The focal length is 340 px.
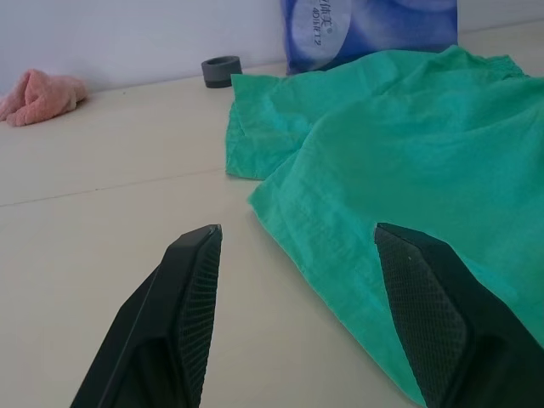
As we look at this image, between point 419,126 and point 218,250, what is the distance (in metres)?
0.246

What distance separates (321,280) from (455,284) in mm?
105

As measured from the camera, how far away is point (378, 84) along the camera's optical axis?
1.260 feet

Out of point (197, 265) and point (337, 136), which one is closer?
point (197, 265)

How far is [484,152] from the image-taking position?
235 millimetres

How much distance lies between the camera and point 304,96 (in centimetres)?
41.0

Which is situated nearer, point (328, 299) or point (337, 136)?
point (328, 299)

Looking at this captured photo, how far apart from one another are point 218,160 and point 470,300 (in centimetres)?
27.9

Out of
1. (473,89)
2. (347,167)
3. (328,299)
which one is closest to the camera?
(328,299)

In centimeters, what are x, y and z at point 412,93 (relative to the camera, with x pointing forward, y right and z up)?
(34.1, 14.4, 11.5)

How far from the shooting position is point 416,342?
0.249ft

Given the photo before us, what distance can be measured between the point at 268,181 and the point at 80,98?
47.0 centimetres

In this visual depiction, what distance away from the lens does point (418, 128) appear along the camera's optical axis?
283 millimetres

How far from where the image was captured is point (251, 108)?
0.403 metres

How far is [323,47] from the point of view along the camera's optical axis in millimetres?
459

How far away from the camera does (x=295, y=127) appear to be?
34.2 cm

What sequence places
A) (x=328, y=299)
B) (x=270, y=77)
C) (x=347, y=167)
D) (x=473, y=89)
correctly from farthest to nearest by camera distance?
(x=270, y=77) → (x=473, y=89) → (x=347, y=167) → (x=328, y=299)

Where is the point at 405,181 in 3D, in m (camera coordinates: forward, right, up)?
(0.231, 0.092, 0.016)

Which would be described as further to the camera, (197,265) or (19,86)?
(19,86)

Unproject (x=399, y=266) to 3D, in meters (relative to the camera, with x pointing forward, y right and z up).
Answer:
(0.085, 0.032, -0.016)

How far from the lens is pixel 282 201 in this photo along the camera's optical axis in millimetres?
215

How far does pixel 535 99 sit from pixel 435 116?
85 millimetres

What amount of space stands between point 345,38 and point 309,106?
14.6 centimetres
